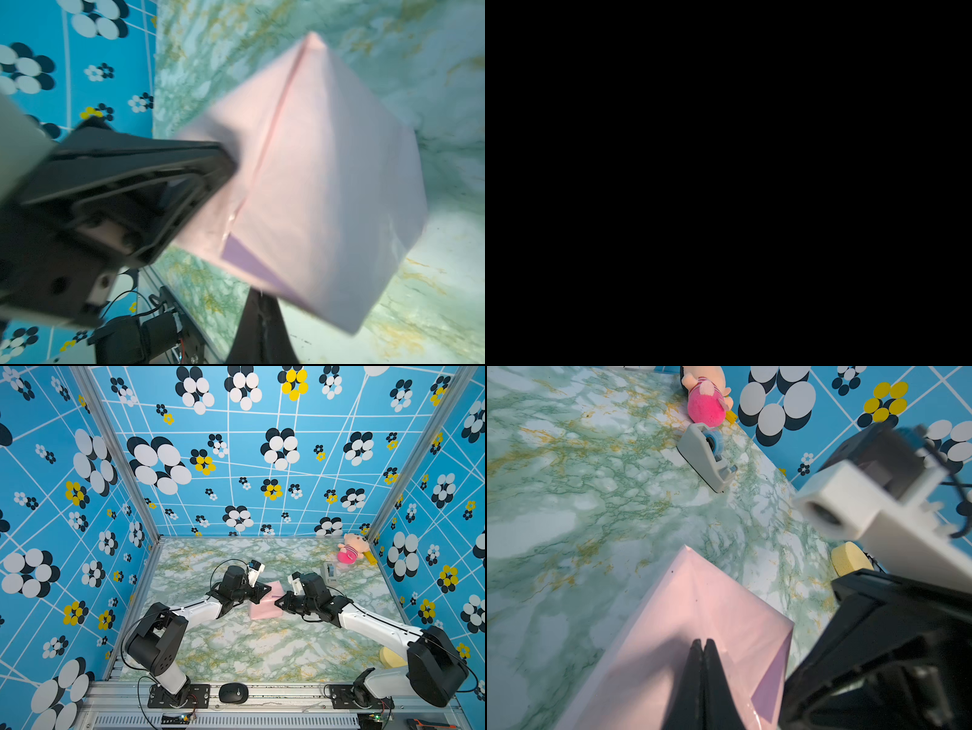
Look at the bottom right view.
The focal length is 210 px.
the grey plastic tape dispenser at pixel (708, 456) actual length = 114 millimeters
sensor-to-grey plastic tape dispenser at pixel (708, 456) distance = 359 millimeters
